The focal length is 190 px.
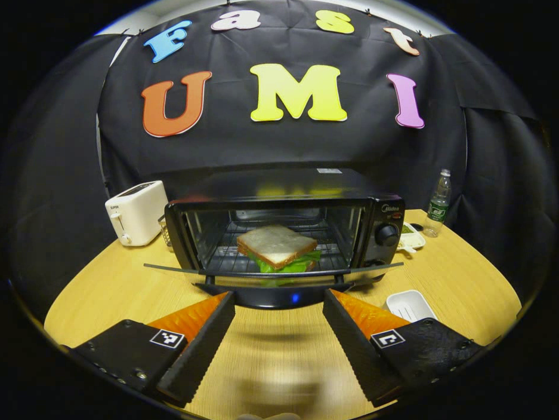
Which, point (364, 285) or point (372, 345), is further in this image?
point (364, 285)

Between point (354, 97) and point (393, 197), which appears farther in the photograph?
point (354, 97)

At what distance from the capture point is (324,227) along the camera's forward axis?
16.78 inches

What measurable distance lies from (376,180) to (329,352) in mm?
640

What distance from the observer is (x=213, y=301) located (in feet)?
0.394

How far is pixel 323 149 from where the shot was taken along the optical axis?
59.4 centimetres

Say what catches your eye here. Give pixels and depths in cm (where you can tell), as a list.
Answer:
- white toaster [135,212]: 39.1 cm
- black electric oven [285,202]: 21.6 cm
- clear glass door [272,279]
- sandwich [277,247]: 31.2 cm
- table [106,287]

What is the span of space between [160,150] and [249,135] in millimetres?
344

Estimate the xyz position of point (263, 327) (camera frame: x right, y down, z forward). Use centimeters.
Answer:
(-2.4, 19.9, 23.4)

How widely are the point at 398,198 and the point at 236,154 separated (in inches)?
20.45

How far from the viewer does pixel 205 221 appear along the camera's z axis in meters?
0.313

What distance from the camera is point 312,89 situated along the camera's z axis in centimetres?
52.8

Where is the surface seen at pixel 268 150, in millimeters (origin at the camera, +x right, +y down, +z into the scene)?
(-35, -219, 593)

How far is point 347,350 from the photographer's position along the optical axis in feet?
0.253

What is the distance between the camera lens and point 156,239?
468mm

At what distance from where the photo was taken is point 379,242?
231 mm

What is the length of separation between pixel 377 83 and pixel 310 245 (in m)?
0.732

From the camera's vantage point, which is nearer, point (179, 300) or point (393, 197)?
point (393, 197)
